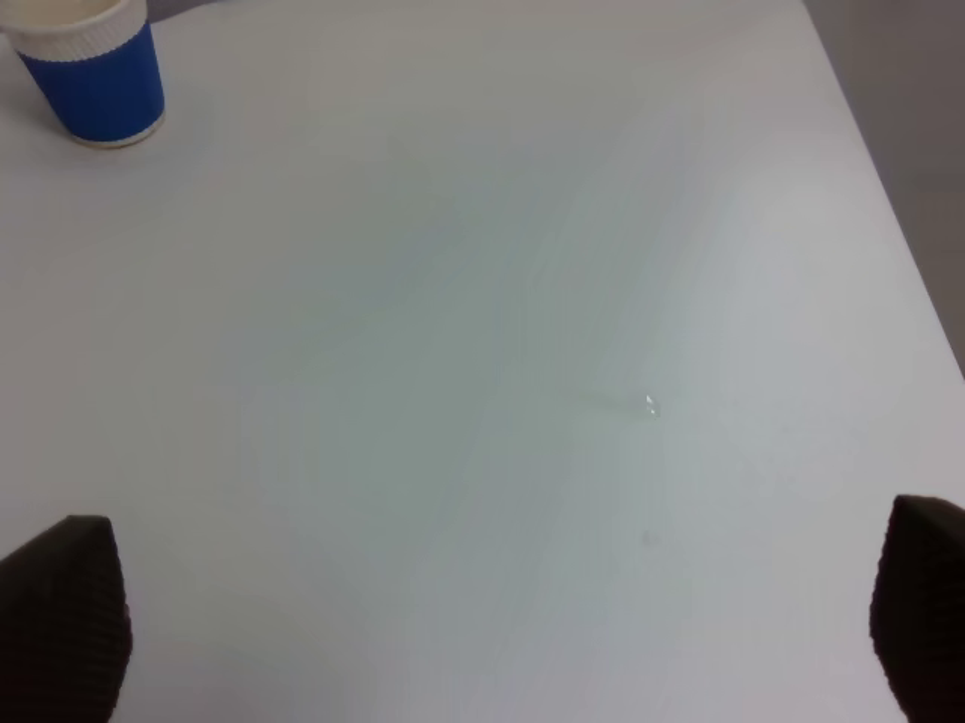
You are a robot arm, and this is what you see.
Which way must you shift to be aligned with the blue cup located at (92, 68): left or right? left
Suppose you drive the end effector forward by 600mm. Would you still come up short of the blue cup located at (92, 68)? no
